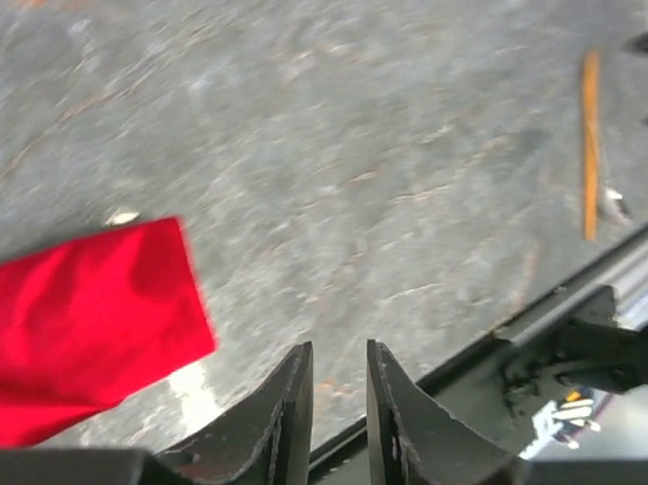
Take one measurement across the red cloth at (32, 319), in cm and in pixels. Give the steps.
True size: about 8.2 cm
Edges: (13, 262), (68, 425)
Apparent size = sqrt((68 - 13)^2 + (425 - 262)^2) = 172 px
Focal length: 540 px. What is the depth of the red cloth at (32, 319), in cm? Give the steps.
Depth = focal length * true size / apparent size = 540 * 8.2 / 172 = 25.7 cm
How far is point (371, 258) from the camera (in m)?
0.39
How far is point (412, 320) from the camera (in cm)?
42.1
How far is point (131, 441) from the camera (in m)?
0.30
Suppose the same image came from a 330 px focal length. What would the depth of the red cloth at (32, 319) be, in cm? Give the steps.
Depth = focal length * true size / apparent size = 330 * 8.2 / 172 = 15.7 cm
